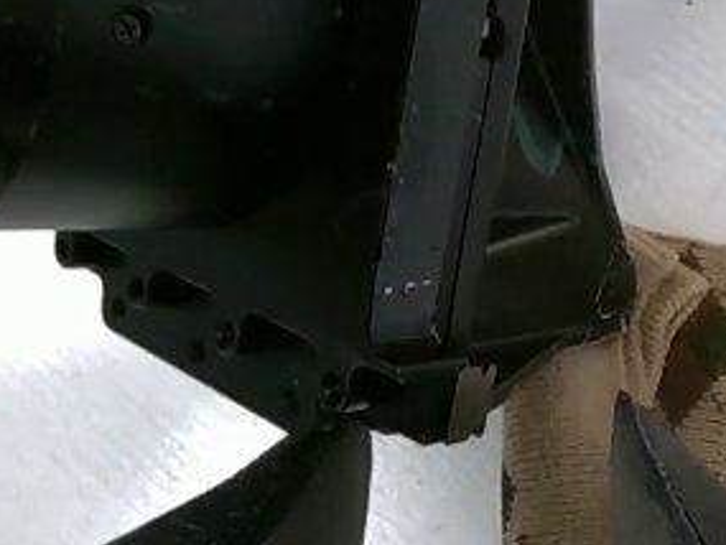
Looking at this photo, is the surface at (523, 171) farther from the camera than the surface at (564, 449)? Nope.
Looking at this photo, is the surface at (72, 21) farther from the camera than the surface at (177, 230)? Nope.
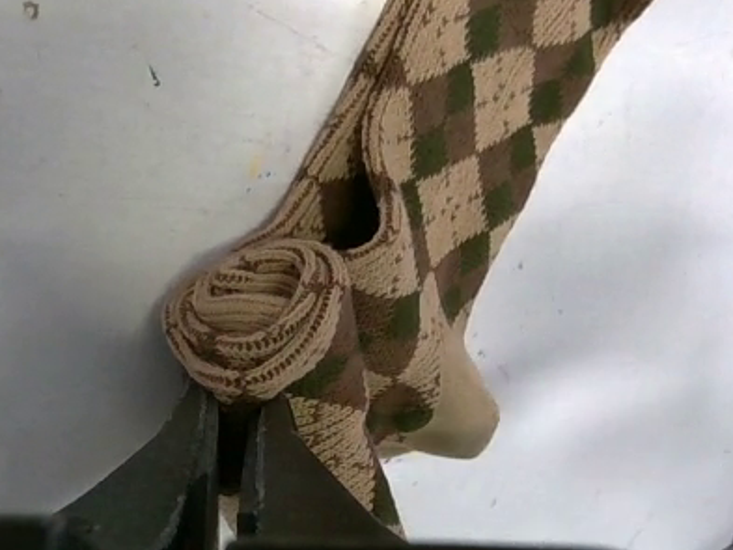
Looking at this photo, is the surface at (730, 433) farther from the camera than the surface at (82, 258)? Yep.
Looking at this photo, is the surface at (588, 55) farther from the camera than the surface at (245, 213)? Yep.
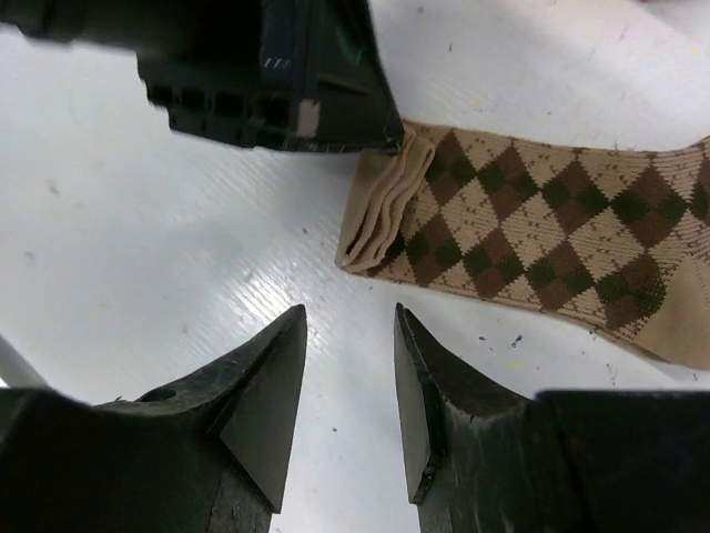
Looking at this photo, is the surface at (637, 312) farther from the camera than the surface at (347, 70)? Yep.
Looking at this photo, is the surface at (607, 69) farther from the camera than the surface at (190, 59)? Yep.
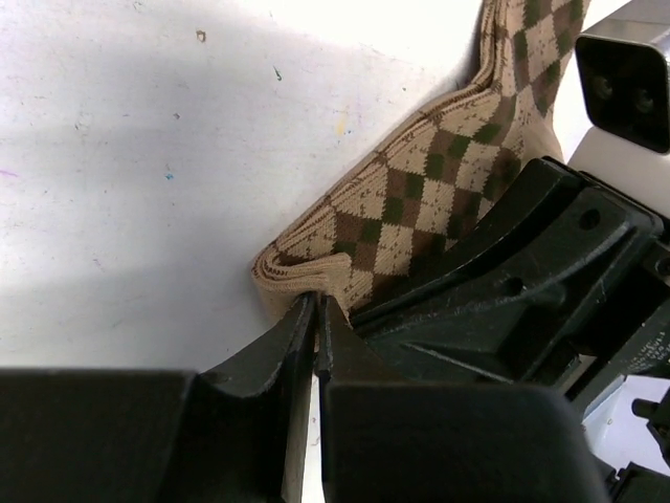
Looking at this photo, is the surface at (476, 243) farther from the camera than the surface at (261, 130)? Yep.
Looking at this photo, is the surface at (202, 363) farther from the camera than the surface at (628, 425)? Nope.
